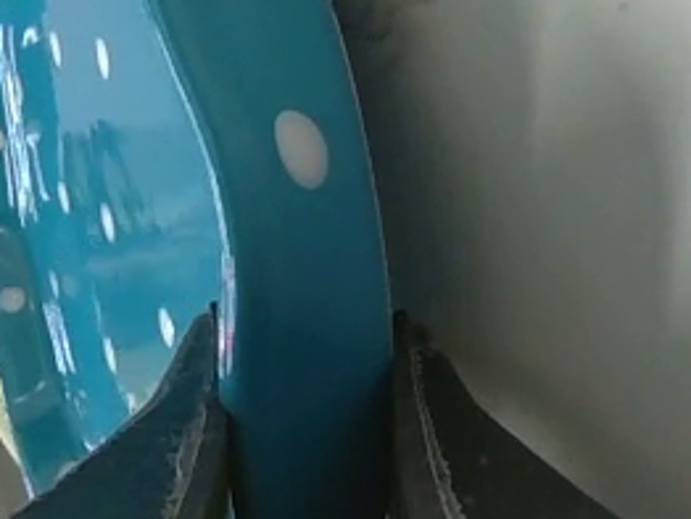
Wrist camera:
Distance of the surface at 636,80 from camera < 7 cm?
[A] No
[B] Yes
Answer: A
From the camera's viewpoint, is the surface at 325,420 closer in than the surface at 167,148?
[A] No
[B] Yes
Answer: B
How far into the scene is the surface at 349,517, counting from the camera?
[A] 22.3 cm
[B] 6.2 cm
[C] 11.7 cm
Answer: C
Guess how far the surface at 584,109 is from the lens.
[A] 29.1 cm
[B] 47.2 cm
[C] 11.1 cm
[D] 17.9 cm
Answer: C
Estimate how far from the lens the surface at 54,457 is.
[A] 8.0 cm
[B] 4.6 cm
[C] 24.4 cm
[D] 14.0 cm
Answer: C
